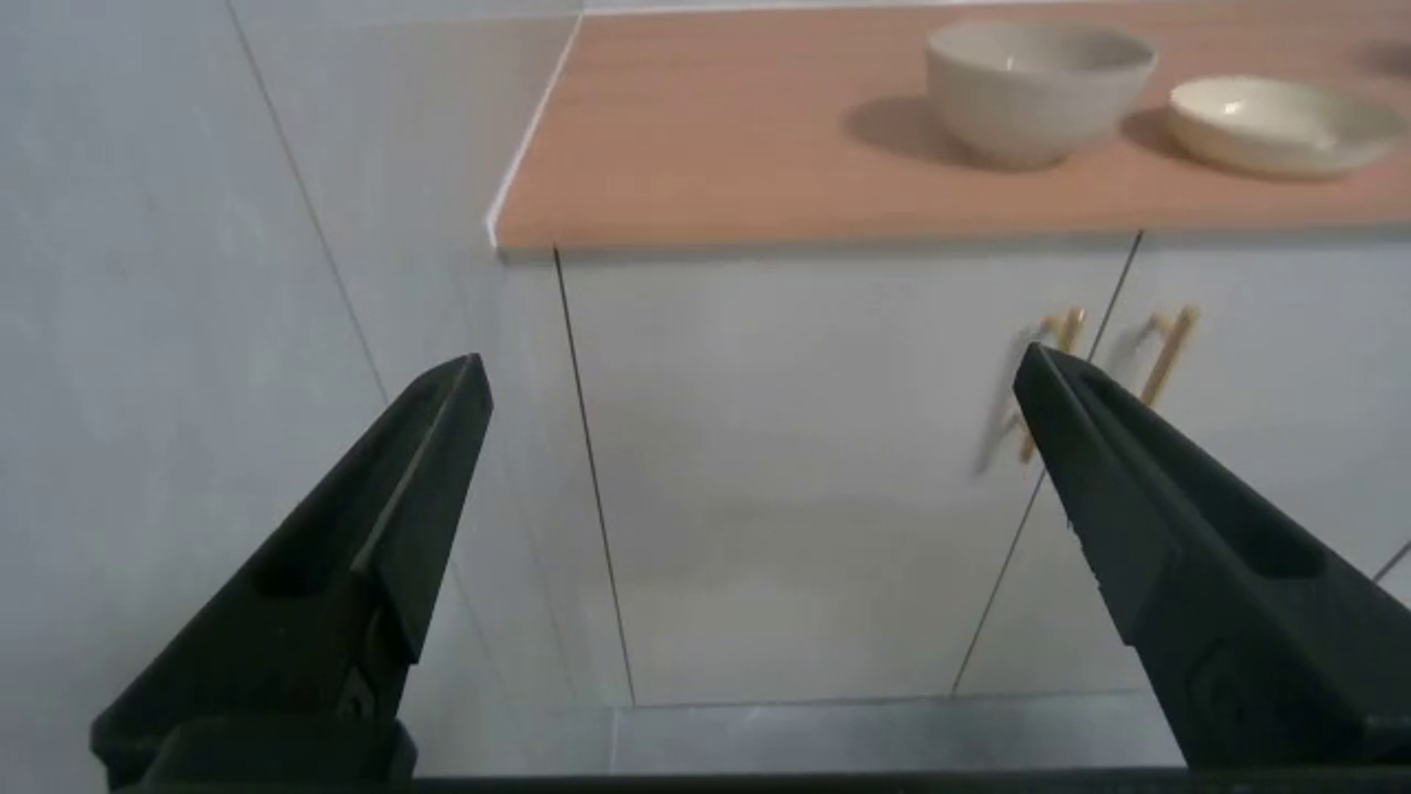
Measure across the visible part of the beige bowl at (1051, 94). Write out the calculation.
True size ≈ 12.7 cm
Edges: (929, 94), (1138, 94)
Size in pixels = 1138 - 929 = 209 px
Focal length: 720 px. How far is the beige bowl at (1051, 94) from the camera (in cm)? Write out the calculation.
Depth = focal length · true size / size in pixels = 720 · 12.7 / 209 = 43.8 cm
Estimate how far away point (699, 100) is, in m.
0.59
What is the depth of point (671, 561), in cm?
68.9
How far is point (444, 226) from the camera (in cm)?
32.6
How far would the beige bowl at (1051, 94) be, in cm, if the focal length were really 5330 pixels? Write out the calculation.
Depth = focal length · true size / size in pixels = 5330 · 12.7 / 209 = 323.9 cm
